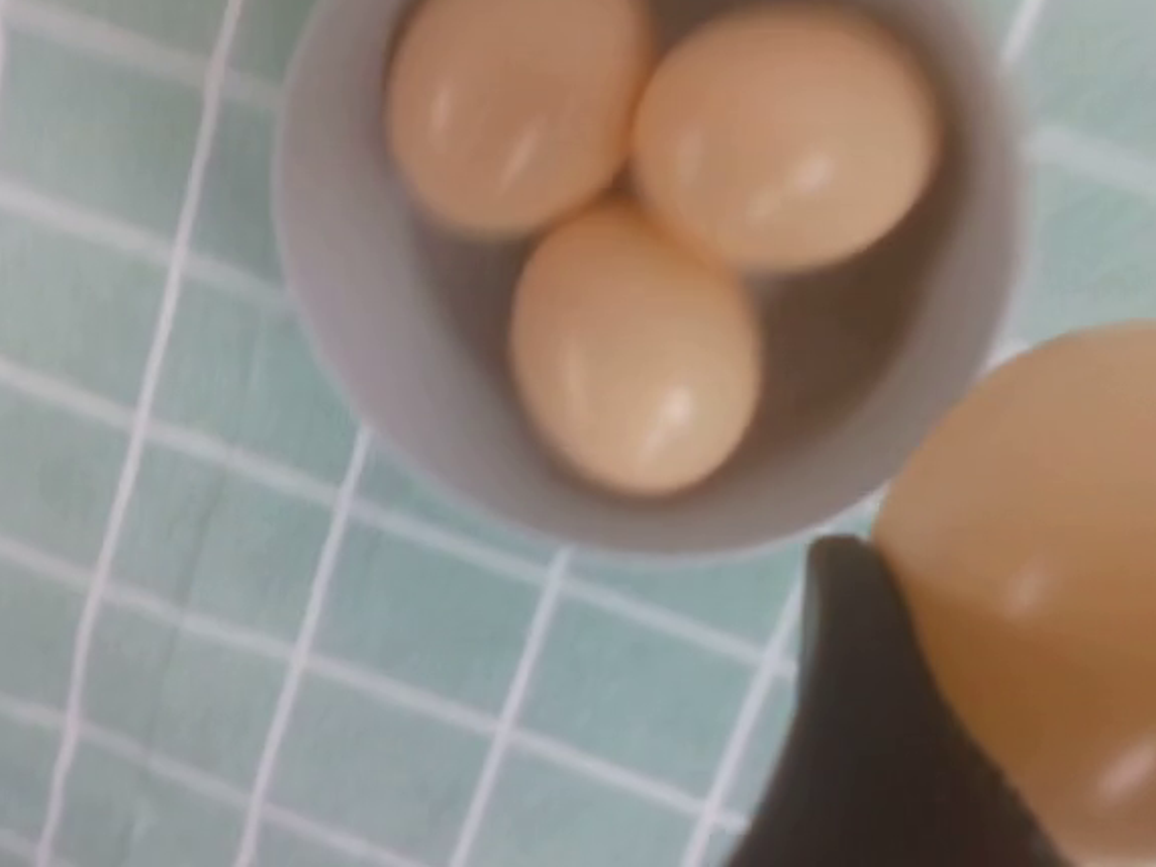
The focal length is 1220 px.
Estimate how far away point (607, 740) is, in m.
0.270
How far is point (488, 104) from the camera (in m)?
0.205
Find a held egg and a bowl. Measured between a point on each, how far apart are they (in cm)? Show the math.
Held egg: at (1108, 566), depth ≈ 10.1 cm
Bowl: at (332, 201), depth ≈ 21.8 cm
Offset across the image ≈ 10.4 cm
Depth offset = 21.8 - 10.1 = 11.7 cm
Straight-line distance = √(offset across the image² + depth offset²) = √(10.4² + 11.7²) = 15.7 cm
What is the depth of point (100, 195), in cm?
26.3
